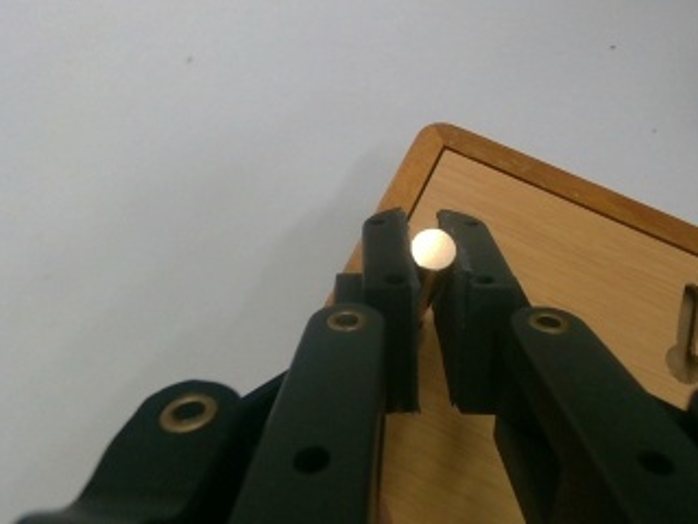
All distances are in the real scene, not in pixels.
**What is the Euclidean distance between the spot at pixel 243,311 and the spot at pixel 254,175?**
58 millimeters

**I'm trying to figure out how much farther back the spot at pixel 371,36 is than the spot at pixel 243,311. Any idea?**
67 millimeters

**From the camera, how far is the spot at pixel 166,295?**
166 millimeters

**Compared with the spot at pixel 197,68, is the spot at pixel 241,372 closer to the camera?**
Yes

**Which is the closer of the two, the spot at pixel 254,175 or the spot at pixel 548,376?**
The spot at pixel 548,376

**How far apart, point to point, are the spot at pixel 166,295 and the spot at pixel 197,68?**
112 millimeters

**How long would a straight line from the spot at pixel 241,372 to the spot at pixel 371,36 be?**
171 millimeters

